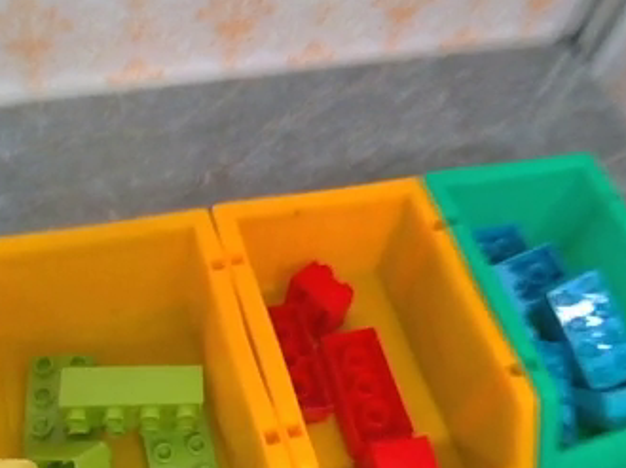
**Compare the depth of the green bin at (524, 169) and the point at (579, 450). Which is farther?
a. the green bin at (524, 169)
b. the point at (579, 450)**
a

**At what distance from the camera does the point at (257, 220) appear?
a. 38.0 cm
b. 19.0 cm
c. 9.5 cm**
a

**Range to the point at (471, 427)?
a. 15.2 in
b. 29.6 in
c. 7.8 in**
a

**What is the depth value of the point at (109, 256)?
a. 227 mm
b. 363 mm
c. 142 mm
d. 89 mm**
b

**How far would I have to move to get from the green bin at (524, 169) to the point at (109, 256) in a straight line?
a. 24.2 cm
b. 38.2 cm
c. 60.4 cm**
a

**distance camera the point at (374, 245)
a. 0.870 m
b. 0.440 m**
b

